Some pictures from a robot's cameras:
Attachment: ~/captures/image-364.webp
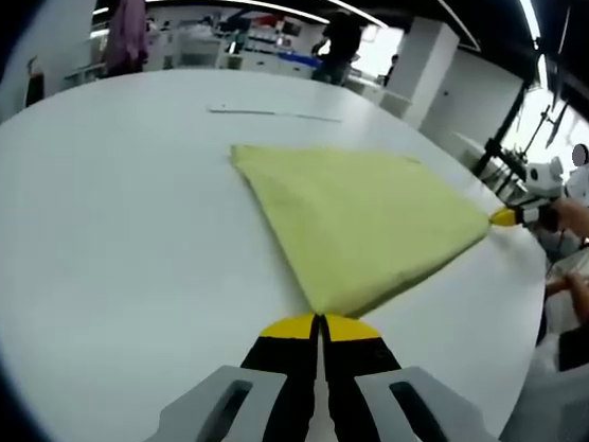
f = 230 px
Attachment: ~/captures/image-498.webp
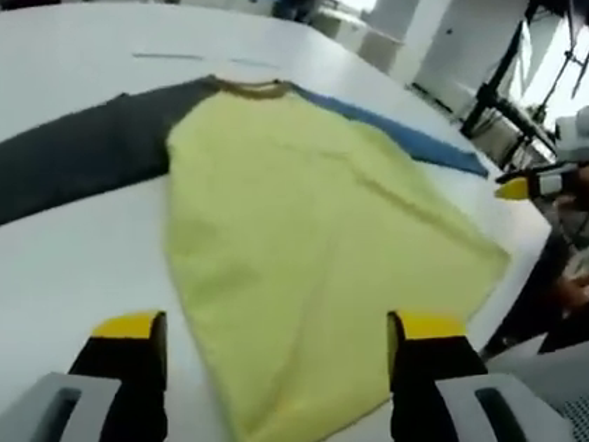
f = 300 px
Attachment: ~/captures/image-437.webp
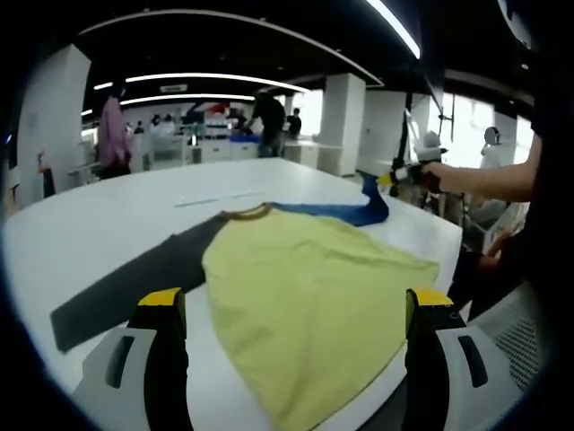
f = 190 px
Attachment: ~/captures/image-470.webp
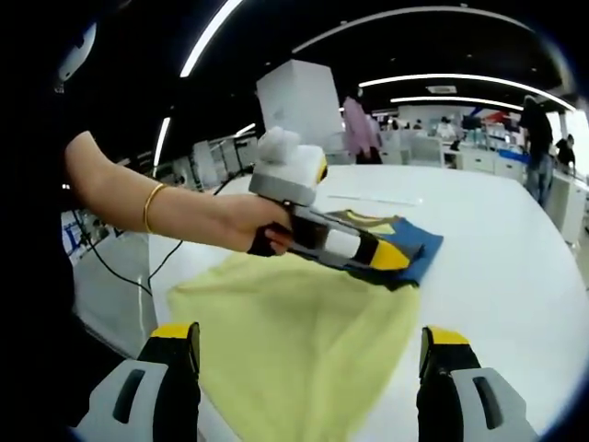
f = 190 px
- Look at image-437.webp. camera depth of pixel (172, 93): 428 cm
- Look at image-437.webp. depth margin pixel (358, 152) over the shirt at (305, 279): 430 cm
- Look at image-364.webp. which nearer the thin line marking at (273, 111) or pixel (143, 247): Pixel (143, 247)
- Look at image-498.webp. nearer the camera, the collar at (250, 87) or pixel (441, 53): The collar at (250, 87)
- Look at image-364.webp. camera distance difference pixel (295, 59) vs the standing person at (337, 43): 46 cm
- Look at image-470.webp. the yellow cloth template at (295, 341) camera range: 19 cm
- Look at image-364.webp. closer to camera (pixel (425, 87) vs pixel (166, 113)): Pixel (166, 113)
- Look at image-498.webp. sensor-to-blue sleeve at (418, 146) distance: 46 cm
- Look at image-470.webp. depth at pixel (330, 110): 298 cm
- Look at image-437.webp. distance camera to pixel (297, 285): 25 cm
